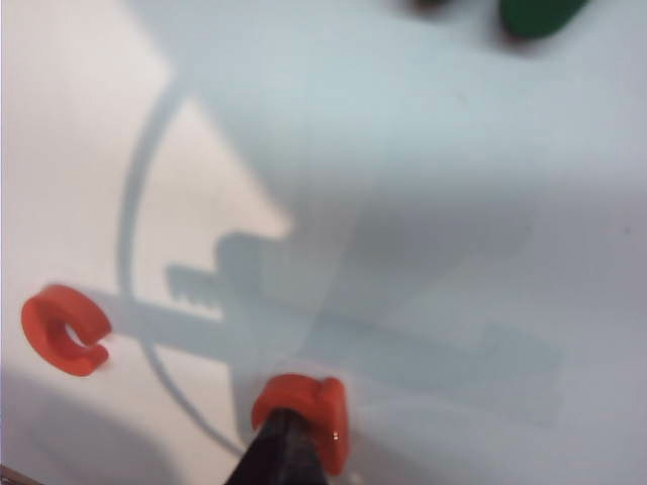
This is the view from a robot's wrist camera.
Determine the distance from the point at (471, 459) to the point at (473, 47). Use centimeters.
Answer: 7.7
Tell me how far into the scene the point at (628, 324) sits, measured from the camera. Use centimeters.
Answer: 7.1
Which is the far one, the point at (471, 459) or the point at (617, 340)?
Answer: point at (471, 459)
Can you tell how far the point at (473, 47) is from the camera in centimeters?
Answer: 6.1
Please determine how far apart the point at (423, 183) and the point at (216, 461) are. Use centimeters.
Answer: 9.5
How far off is the point at (216, 461) from whoever took this picture in centimeters?
Answer: 12.2
camera to the point at (304, 303) distance pls
Use centimeters.
Answer: 8.9
Give me the depth of the point at (423, 183). Use centimeters.
Answer: 7.1
